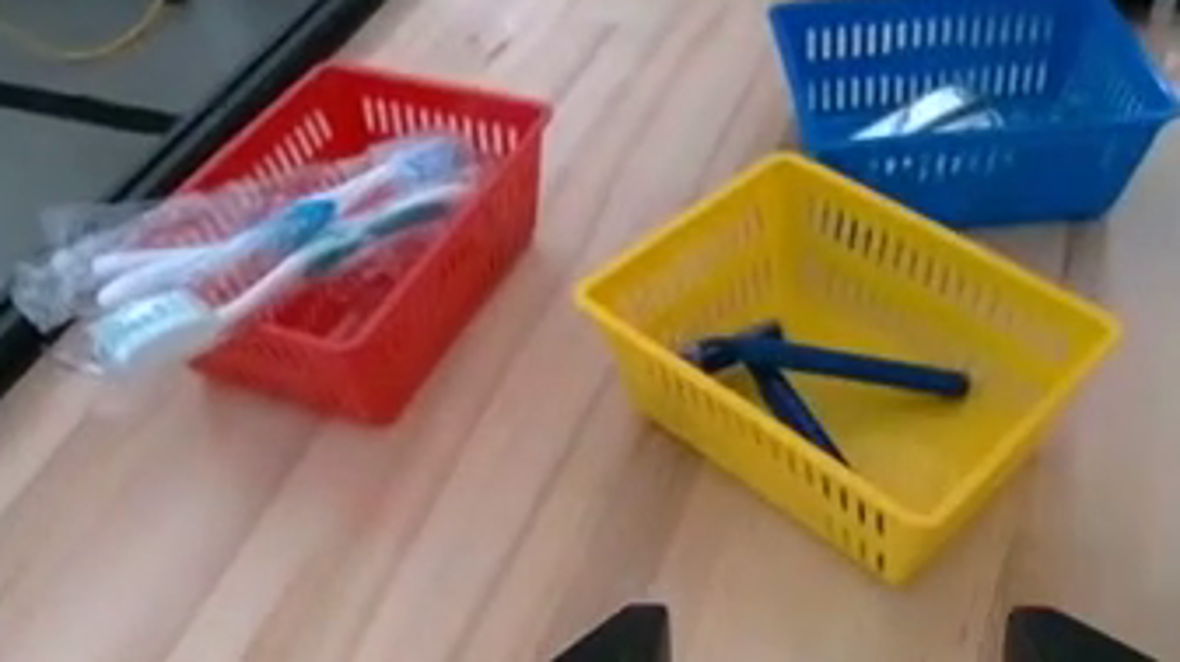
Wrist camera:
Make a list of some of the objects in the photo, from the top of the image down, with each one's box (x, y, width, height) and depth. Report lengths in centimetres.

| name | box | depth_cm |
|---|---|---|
| red plastic basket | [182, 63, 368, 361] | 37.8 |
| packaged toothbrush | [11, 133, 469, 242] | 37.9 |
| yellow plastic basket | [578, 154, 542, 427] | 44.8 |

